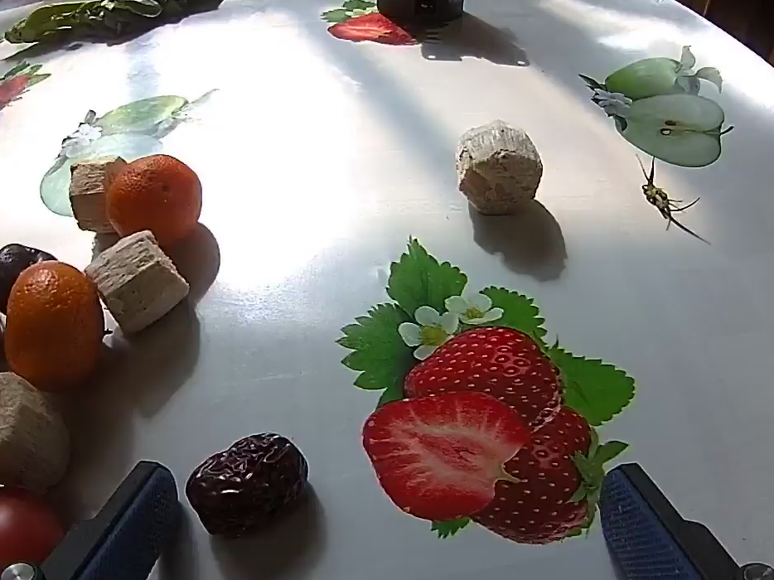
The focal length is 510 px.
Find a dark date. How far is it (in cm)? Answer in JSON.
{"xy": [246, 485], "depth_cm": 9.7}
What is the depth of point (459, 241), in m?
0.16
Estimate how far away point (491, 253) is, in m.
0.16
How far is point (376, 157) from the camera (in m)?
0.18
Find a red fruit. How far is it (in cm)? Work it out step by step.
Position in the image: (439, 451)
Opposite edges: (374, 468), (526, 443)
Apparent size = sqrt((526 - 374)^2 + (468 - 443)^2) = 154 px
True size ≈ 3.7 cm
Depth = focal length * true size / apparent size = 510 * 3.7 / 154 = 12.3 cm
